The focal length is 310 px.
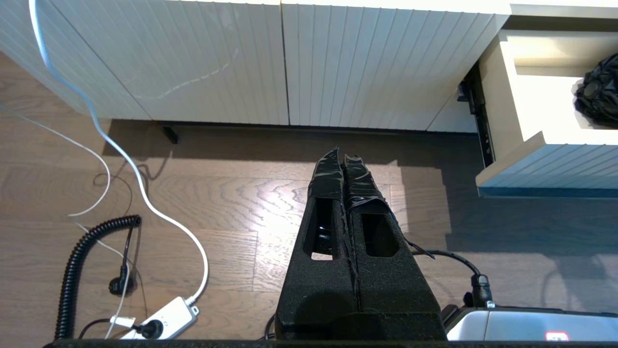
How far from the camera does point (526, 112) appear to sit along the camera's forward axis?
0.425 metres

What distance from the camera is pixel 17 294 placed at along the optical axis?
691 mm

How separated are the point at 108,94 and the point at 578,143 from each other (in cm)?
72.9

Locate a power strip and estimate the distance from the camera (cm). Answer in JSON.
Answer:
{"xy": [164, 316], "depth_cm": 62.6}

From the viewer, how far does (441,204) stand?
77.4cm

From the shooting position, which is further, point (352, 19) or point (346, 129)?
point (346, 129)

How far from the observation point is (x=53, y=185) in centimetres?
78.0

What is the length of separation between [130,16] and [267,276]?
543 millimetres

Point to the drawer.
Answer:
[531, 115]

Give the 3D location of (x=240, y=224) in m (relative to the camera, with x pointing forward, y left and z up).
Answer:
(0.744, 0.167, -0.112)

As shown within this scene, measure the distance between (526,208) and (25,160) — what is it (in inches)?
50.11

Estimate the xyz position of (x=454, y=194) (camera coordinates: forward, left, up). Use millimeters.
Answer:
(783, -357, -43)

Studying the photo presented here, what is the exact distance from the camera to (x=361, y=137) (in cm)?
83.7

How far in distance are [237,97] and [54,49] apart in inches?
11.28

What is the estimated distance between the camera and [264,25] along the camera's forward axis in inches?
17.02

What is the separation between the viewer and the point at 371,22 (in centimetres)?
42.3

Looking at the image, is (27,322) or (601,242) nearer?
(27,322)

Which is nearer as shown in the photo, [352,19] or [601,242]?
[352,19]

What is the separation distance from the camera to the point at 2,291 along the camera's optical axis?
0.692 metres
